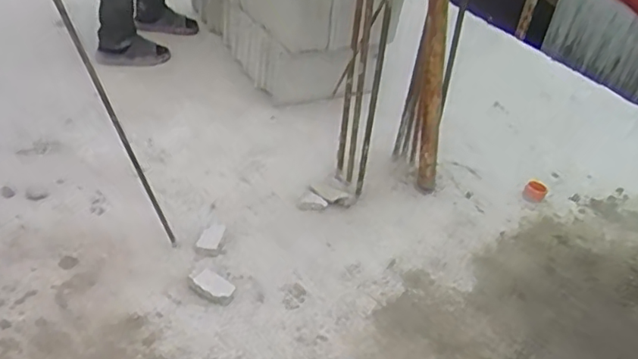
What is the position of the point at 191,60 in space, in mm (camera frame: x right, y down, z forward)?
(-469, -436, 2114)

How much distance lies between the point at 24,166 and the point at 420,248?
1.066 meters

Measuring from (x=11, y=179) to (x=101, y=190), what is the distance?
0.802 ft

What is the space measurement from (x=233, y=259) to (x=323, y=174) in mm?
396

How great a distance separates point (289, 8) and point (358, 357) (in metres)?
1.118

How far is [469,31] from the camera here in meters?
2.755

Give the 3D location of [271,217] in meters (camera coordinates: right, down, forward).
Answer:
(-0.122, 0.099, 1.482)

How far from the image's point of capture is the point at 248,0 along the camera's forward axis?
1958 mm

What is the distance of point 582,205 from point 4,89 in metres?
1.790

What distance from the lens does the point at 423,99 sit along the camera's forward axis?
1607 mm

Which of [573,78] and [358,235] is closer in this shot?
[358,235]

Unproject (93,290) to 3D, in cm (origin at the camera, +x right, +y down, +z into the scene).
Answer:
(-48.0, 23.6, 122.3)

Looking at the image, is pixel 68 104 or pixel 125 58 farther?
pixel 125 58

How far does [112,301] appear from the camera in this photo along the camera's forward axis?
1.205 m

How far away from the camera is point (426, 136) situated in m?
1.618

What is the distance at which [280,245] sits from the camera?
1398 mm

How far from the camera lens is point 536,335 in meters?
1.240

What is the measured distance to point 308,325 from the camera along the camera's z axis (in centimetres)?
121.7

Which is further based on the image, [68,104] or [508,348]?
[68,104]

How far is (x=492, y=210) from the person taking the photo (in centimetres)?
157.9

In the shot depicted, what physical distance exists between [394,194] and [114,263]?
2.539ft

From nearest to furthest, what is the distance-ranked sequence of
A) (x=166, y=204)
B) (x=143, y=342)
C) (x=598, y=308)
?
(x=143, y=342) → (x=598, y=308) → (x=166, y=204)

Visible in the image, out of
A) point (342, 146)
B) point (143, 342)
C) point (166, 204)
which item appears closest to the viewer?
point (143, 342)
